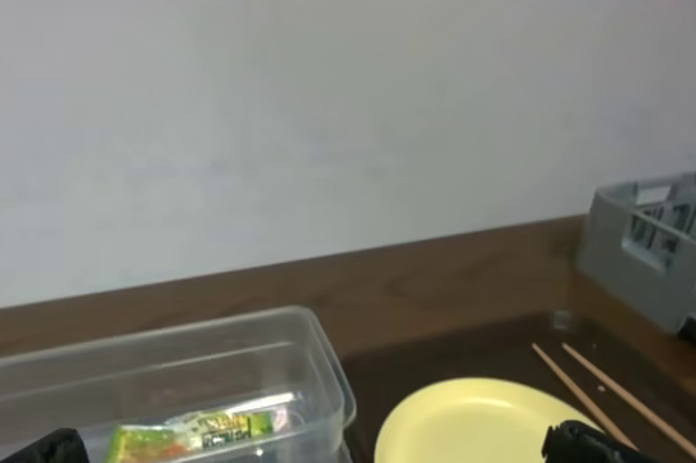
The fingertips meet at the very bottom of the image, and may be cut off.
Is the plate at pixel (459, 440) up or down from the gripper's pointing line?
Down.

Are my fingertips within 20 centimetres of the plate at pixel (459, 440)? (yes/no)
No.

